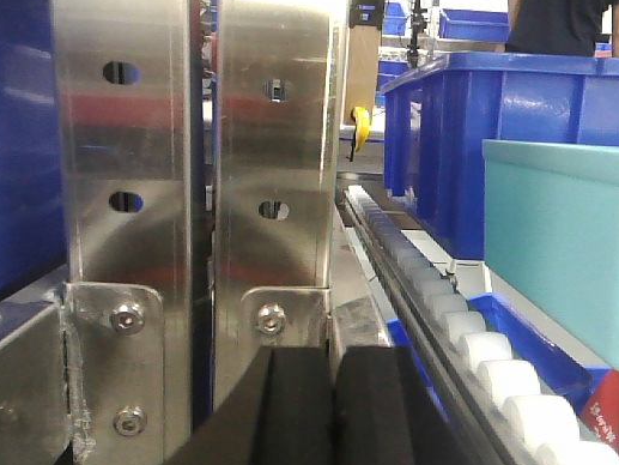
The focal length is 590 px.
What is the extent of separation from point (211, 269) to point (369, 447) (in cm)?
18.0

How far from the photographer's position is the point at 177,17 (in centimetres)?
21.2

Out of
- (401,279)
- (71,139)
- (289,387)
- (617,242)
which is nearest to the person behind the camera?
(289,387)

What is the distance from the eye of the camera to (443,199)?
54.7cm

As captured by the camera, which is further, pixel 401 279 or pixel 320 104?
pixel 401 279

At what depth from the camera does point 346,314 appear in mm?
229

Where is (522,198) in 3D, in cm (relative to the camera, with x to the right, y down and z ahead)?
(14.7, -2.4, 40.5)

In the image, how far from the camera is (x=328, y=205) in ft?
0.793

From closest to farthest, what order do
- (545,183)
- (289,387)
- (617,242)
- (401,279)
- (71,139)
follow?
(289,387) → (71,139) → (617,242) → (545,183) → (401,279)

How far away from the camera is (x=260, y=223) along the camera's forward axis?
0.792 ft

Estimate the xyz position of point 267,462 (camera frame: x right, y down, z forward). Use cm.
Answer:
(-0.6, 3.2, 8.5)

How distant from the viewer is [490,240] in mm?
481

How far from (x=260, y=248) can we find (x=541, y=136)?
32.3 centimetres

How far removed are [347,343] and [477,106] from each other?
1.113 ft

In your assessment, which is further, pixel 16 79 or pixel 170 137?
pixel 16 79

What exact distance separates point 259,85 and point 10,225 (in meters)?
0.149

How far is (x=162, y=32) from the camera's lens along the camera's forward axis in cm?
21.1

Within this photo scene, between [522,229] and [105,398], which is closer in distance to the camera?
[105,398]

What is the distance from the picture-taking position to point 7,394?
0.716 ft

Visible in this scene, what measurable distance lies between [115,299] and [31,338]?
0.111ft

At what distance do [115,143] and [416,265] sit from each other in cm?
33.7

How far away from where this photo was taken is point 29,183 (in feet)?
0.989

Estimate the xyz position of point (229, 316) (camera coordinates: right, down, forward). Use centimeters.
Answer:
(-3.4, 3.5, 25.1)
